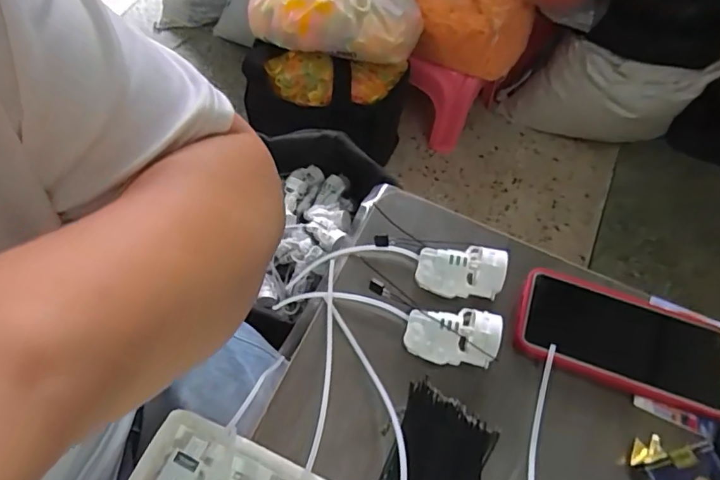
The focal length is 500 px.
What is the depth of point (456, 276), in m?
0.398
